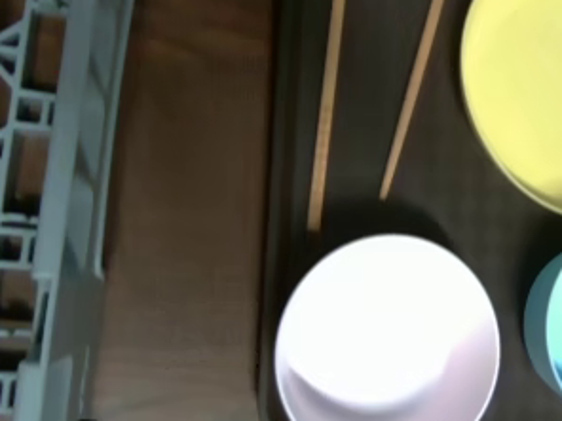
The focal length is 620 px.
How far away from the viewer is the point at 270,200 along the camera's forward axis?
34.9 cm

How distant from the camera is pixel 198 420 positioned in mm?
335

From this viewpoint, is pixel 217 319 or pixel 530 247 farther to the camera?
pixel 530 247

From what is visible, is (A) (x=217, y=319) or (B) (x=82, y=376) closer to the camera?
(B) (x=82, y=376)

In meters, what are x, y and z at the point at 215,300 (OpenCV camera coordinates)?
(-0.033, 0.049, 0.342)

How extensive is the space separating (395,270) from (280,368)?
0.279 ft

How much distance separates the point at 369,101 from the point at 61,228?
196 mm

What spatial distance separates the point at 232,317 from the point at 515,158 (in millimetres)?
199

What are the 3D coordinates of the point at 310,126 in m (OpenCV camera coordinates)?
(0.018, -0.048, 0.357)

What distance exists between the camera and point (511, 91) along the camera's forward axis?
0.378 m

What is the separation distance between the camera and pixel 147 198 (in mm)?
343

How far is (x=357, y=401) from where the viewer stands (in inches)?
13.39

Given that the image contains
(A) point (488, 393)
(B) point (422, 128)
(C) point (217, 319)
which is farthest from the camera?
(B) point (422, 128)

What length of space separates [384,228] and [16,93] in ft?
0.651

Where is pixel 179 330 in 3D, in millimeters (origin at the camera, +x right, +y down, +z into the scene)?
(-51, 64, 338)

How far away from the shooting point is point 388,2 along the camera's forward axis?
0.374 meters

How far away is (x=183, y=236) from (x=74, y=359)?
3.50 inches

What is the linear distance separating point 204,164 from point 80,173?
103 millimetres

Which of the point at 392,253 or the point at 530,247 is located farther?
the point at 530,247

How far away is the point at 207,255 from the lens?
34.4 cm

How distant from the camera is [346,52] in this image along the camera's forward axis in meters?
0.365

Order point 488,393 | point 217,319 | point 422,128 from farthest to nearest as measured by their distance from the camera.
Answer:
point 422,128
point 217,319
point 488,393

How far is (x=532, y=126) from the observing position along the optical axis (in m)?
0.379
